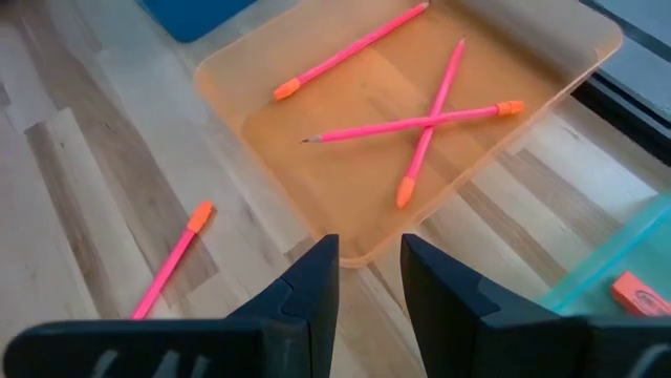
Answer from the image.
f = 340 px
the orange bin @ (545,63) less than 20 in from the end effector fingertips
yes
